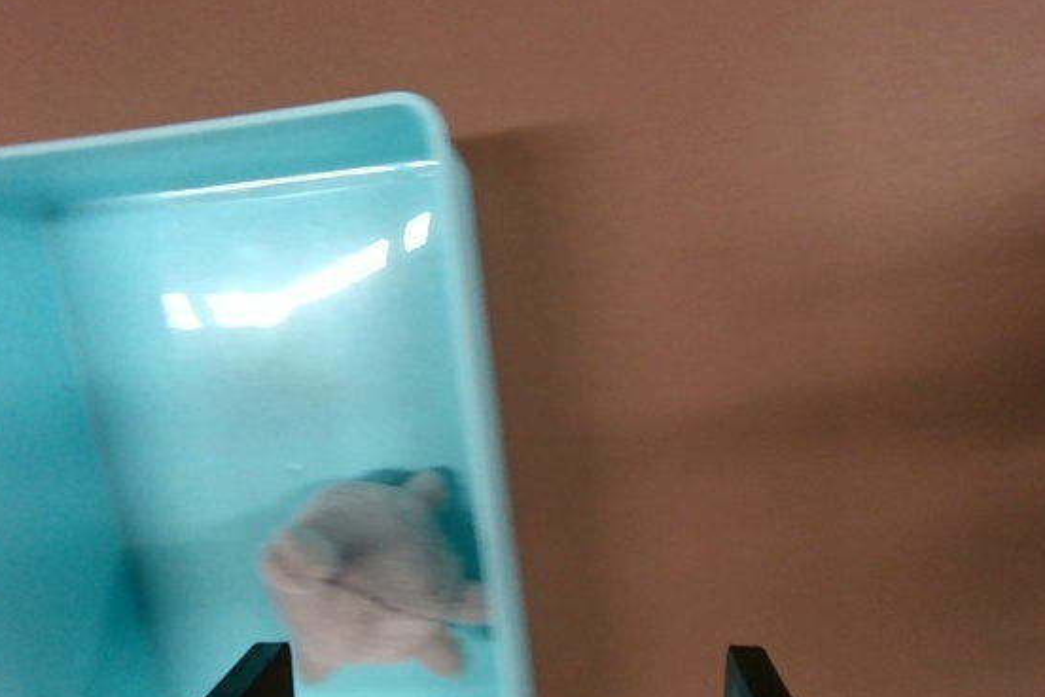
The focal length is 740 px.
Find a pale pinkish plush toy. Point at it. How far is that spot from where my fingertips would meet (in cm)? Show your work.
Where the fingertips would meet: at (508, 687), depth ≈ 16.4 cm
Pale pinkish plush toy: at (373, 576), depth ≈ 33.4 cm
Ahead = object depth - fingertip depth = 33.4 - 16.4 = 17.0 cm
Right of the fingertips ≈ -7.2 cm
Down from the fingertips ≈ 1.4 cm
Total distance = √(ahead² + right² + down²) = √(17.0² + (-7.2)² + 1.4²) = 18.5 cm
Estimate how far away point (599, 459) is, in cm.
38.4
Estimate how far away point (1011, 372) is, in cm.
36.4
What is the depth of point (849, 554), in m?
0.389
